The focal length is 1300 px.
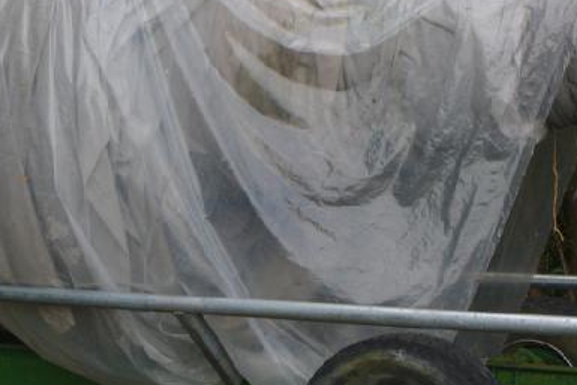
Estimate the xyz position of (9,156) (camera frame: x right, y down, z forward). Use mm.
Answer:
(-1236, -160, 5705)

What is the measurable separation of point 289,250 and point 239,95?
723 mm

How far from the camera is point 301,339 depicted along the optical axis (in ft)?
18.4

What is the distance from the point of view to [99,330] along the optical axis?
576 centimetres

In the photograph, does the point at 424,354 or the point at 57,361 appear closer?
the point at 424,354

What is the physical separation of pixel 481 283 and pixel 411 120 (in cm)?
103

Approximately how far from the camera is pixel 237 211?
18.3 ft

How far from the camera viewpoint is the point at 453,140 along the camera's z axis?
5.37 metres

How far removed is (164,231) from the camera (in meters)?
5.51

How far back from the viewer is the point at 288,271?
554 centimetres

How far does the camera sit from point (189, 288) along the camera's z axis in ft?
18.1

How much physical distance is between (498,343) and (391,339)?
4.36 feet

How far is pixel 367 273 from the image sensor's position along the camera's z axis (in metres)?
5.44

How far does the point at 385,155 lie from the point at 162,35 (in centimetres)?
114

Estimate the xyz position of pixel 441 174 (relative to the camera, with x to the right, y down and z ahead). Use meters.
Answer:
(0.63, -0.07, 5.40)

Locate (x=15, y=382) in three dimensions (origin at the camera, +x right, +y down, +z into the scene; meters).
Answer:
(-1.35, 0.95, 6.38)

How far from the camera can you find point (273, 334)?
5.60m

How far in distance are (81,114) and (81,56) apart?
0.89 ft

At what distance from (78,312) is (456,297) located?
169 cm
